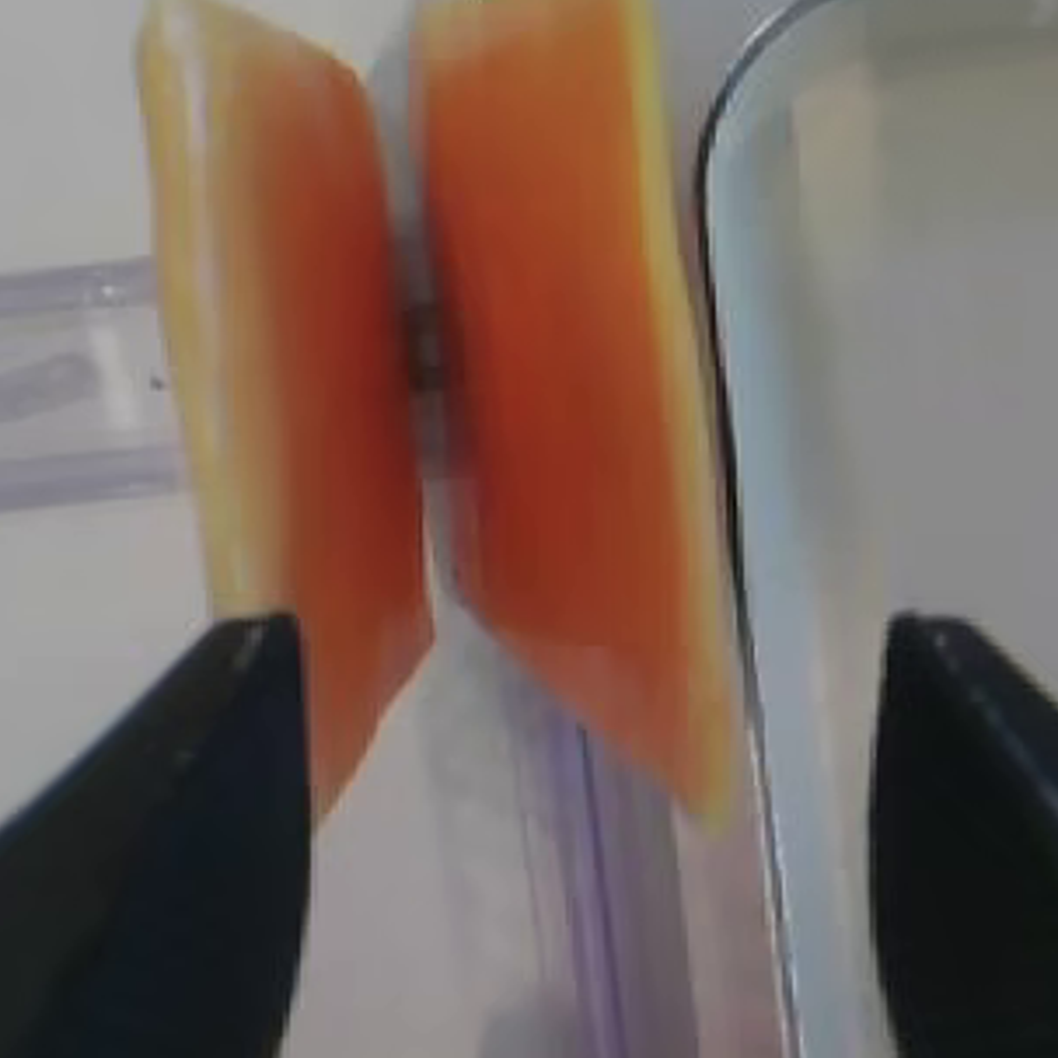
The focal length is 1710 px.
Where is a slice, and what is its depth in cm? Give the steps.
Pixel: (277, 277)
Edges: (247, 16), (335, 793)
Apparent size = √((335 − 247)² + (793 − 16)²) = 782 px
Real size ≈ 8.1 cm
Distance from the camera = focal length × real size / apparent size = 1710 × 8.1 / 782 = 17.7 cm
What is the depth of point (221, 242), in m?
0.159
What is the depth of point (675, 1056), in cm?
26.0
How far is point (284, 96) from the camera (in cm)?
18.8
